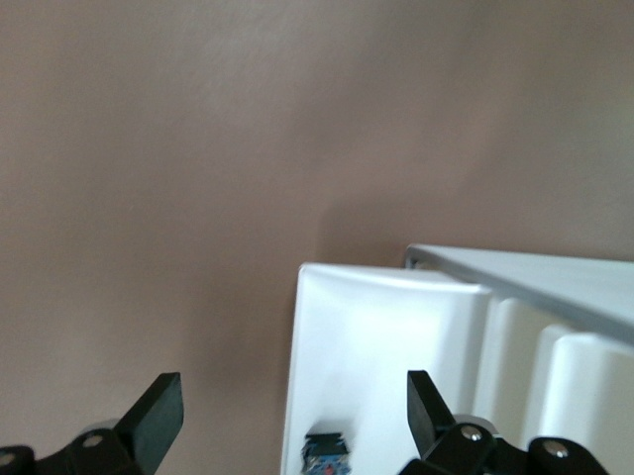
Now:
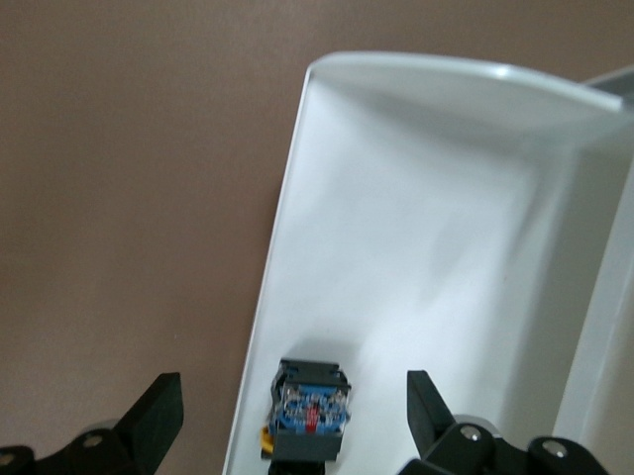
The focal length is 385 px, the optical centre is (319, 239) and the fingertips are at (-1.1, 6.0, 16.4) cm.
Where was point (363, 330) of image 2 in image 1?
[355, 409]
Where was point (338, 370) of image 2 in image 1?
[341, 438]
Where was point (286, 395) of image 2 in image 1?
[311, 462]
